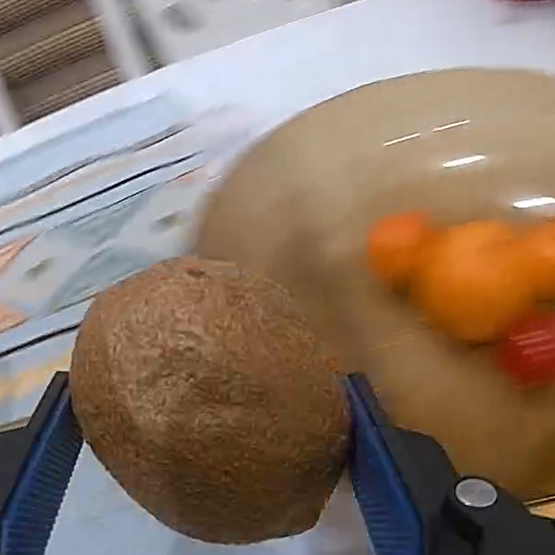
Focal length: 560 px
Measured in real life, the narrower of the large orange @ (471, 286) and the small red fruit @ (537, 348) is the small red fruit.
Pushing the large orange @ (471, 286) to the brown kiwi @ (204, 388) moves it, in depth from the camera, closer
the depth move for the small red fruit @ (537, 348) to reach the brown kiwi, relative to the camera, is closer
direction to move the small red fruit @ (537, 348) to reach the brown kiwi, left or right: left
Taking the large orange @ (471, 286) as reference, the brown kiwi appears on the left side in the photo.
